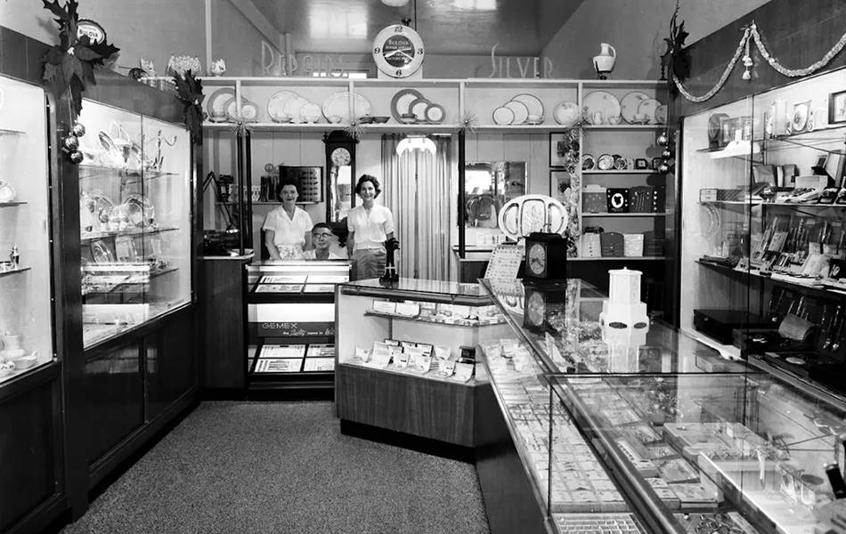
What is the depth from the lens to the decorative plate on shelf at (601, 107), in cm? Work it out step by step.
Opposite edges: (583, 107), (620, 107)
Real size across the line of sight: about 33.1 cm
Size in pixels = 620 - 583 = 37 px
Focal length: about 720 px
Depth = focal length * real size / size in pixels = 720 * 33.1 / 37 = 644.1 cm
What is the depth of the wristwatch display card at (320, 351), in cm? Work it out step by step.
Opposite edges: (306, 350), (335, 350)
Real size across the line of sight: about 22.8 cm
Size in pixels = 335 - 306 = 29 px
Depth = focal length * real size / size in pixels = 720 * 22.8 / 29 = 566.1 cm
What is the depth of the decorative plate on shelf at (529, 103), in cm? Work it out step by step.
Opposite edges: (516, 94), (540, 121)
Real size across the line of sight: about 31.7 cm
Size in pixels = sqrt((540 - 516)^2 + (121 - 94)^2) = 36 px
Depth = focal length * real size / size in pixels = 720 * 31.7 / 36 = 634.0 cm
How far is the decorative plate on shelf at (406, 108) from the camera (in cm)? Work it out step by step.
Opposite edges: (407, 88), (407, 122)
Real size across the line of sight: about 29.3 cm
Size in pixels = 122 - 88 = 34 px
Depth = focal length * real size / size in pixels = 720 * 29.3 / 34 = 620.5 cm
